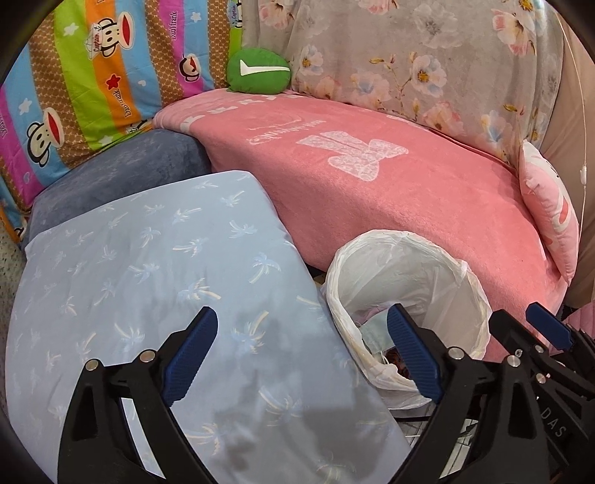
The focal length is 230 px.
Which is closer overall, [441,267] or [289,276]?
[289,276]

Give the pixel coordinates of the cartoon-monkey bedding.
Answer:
(93,82)

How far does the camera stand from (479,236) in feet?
1.079

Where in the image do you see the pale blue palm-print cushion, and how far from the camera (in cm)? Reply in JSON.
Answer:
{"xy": [149, 283], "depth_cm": 26.7}

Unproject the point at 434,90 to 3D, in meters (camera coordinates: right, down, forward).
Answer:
(0.514, -0.597, 0.636)

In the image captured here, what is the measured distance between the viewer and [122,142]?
2.307 ft

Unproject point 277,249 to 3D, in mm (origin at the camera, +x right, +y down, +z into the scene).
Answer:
(-36, 8, 333)

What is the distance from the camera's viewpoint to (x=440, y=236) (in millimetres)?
330

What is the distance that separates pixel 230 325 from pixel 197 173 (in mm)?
673

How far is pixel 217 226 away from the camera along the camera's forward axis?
1.172ft

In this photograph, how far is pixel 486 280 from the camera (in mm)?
288

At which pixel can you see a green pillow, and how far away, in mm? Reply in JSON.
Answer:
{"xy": [259, 71], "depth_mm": 927}

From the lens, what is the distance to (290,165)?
45.5 cm

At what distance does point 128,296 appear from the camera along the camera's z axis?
24.6cm

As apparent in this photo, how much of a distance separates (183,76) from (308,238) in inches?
38.82

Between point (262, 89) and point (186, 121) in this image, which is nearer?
point (186, 121)

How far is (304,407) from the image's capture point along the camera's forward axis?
18.5 centimetres

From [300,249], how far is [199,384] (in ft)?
1.289

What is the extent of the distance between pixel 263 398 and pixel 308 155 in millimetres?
435

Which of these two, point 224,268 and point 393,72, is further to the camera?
point 393,72
